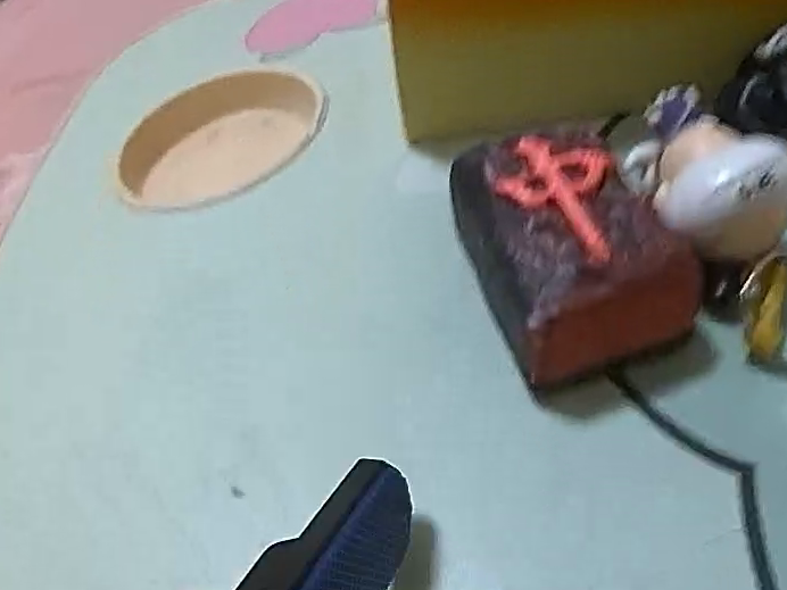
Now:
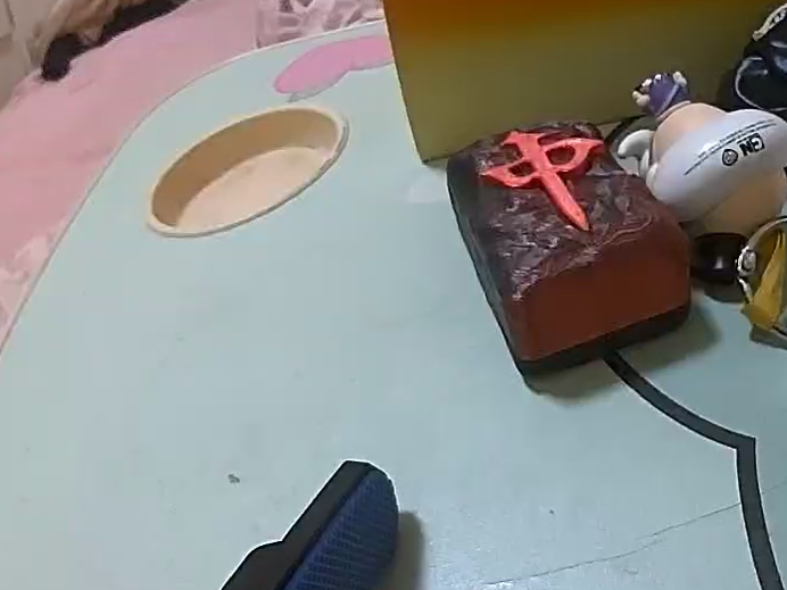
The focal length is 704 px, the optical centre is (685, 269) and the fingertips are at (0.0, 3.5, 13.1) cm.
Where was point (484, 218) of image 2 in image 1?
[500, 236]
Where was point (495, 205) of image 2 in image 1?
[509, 223]
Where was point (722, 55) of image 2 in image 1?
[723, 61]
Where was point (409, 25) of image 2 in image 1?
[411, 10]
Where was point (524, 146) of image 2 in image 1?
[535, 157]
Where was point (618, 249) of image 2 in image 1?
[637, 283]
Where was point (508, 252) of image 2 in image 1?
[528, 278]
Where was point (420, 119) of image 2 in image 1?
[412, 104]
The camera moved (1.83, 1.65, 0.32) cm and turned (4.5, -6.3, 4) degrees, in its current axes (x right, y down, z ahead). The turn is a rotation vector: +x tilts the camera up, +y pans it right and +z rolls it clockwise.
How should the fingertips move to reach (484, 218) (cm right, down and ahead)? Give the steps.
Match in image 1: (500, 236)
Lens distortion: small
Without the rotation = (500, 236) rotated by (-4.5, 6.3, -4) degrees = (581, 301)
Shift in x = 581 - 484 = 97 px
Pixels from centre = 581 - 685 = -104 px
Depth = (focal length × move right - pixels from centre × move ahead) / shift = (704 × 1.83 - (-104) × 0.32) / 97 = (1288.32 - (-33.28)) / 97 = 1321.6 / 97 = 13.6 cm
Right of the camera = (x - centre x) × depth / focal length = (484 - 685) × 13.6 / 704 = -3.9 cm
Down from the camera = (y - centre y) × depth / focal length = (218 - 269) × 13.6 / 704 = -1.0 cm
Offset = (right, down, depth) - fingertips = (-3.9, -1.0, 13.6) - (0.0, 3.5, 13.1) = (-3.9, -4.5, 0.5) cm
Would closing now pinch that exact spot? no
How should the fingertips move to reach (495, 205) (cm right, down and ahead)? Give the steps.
Match in image 1: (509, 223)
Lens distortion: small
Without the rotation = (509, 223) rotated by (-4.5, 6.3, -4) degrees = (589, 288)
Shift in x = 589 - 495 = 94 px
Pixels from centre = 589 - 685 = -96 px
Depth = (focal length × move right - pixels from centre × move ahead) / shift = (704 × 1.83 - (-96) × 0.32) / 94 = (1288.32 - (-30.72)) / 94 = 1319.04 / 94 = 14.0 cm
Right of the camera = (x - centre x) × depth / focal length = (495 - 685) × 14.0 / 704 = -3.8 cm
Down from the camera = (y - centre y) × depth / focal length = (205 - 269) × 14.0 / 704 = -1.3 cm
Offset = (right, down, depth) - fingertips = (-3.8, -1.3, 14.0) - (0.0, 3.5, 13.1) = (-3.8, -4.8, 0.9) cm
Would closing now pinch that exact spot? no
